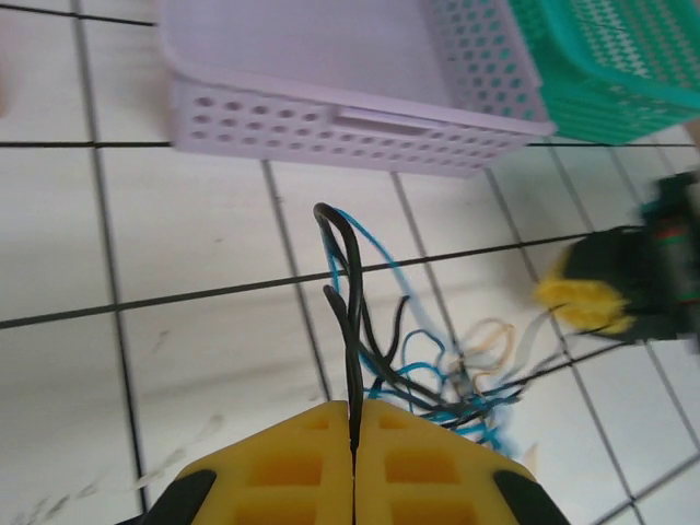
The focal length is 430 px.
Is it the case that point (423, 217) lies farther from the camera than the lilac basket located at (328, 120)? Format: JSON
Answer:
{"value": true}
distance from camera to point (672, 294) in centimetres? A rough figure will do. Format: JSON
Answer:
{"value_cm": 22}
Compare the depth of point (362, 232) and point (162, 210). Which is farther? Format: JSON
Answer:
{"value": "point (362, 232)"}
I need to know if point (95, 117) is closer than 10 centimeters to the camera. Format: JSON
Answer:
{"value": false}
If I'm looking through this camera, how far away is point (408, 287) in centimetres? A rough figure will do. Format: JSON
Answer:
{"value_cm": 30}
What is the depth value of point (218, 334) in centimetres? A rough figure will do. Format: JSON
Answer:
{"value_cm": 24}
